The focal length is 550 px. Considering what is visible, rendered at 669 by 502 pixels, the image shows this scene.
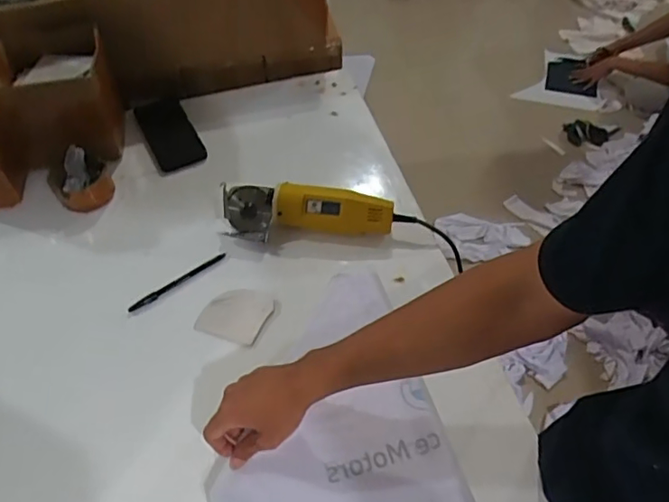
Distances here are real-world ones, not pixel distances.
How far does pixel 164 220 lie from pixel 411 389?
45.0cm

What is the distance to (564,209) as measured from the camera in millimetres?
1802

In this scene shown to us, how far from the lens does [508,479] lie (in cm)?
58.5

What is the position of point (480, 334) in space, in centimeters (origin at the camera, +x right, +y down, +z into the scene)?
(13.1, 7.5, 48.9)

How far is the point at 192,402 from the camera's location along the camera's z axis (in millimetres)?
653

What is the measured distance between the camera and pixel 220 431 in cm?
57.3

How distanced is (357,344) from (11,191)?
61.1 cm

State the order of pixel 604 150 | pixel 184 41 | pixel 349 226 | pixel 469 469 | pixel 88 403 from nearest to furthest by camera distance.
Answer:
pixel 469 469, pixel 88 403, pixel 349 226, pixel 184 41, pixel 604 150

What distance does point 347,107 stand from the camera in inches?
38.14

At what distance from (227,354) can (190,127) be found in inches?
17.07

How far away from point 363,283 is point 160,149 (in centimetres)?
41.7

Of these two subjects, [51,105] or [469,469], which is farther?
[51,105]

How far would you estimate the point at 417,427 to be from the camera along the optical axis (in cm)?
61.7

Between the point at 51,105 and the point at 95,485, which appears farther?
the point at 51,105

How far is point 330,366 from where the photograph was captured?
0.542m

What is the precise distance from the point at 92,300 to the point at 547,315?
0.566 metres

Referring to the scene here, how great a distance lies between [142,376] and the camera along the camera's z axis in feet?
2.213

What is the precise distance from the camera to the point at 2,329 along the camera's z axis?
2.312 ft

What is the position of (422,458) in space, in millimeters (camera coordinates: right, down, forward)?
(96, 227, 599)

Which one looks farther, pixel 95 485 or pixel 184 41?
pixel 184 41

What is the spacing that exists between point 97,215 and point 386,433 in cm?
54.6

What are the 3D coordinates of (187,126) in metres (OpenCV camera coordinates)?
(-0.251, -0.212, 0.935)

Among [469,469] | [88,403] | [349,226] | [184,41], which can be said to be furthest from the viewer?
[184,41]
